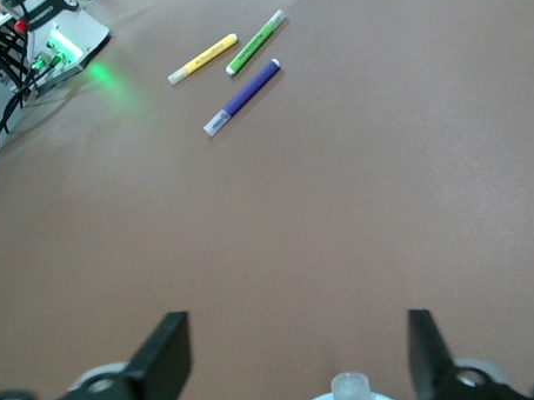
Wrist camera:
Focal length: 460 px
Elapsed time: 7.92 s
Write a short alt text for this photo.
Three markers lie on a plain brownish surface, with dark gripper fingers at the bottom edge.

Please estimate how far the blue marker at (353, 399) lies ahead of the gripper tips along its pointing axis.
0.6 inches

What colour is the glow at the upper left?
Bright green

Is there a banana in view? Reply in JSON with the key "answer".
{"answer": "no"}

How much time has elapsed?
The elapsed time is 7.92 s.

